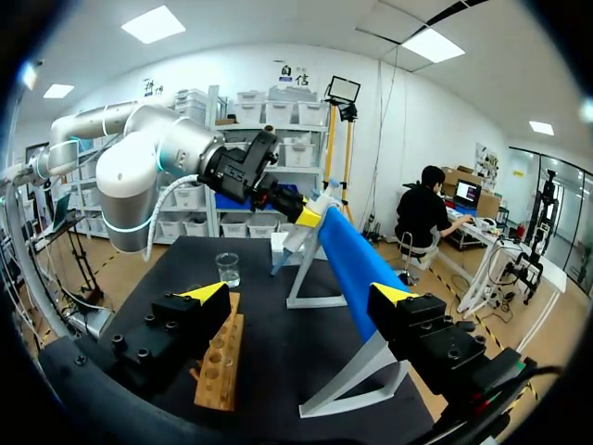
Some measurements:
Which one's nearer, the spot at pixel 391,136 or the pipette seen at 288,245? The pipette seen at 288,245.
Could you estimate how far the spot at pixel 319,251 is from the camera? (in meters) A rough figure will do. Around 0.7 metres.
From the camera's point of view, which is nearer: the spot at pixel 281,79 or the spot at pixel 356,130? The spot at pixel 281,79.
